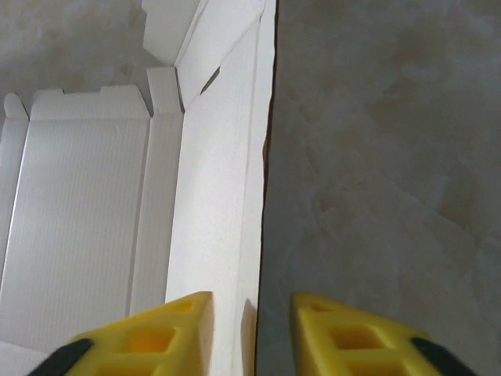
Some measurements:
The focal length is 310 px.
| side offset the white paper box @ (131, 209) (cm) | left 10.0 |
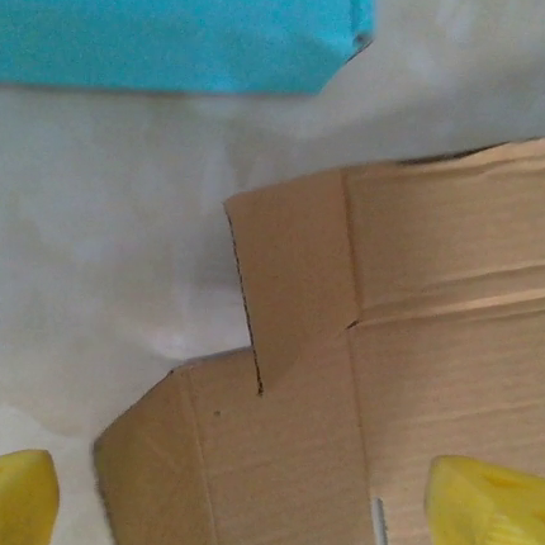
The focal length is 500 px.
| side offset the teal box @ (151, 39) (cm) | left 2.0 |
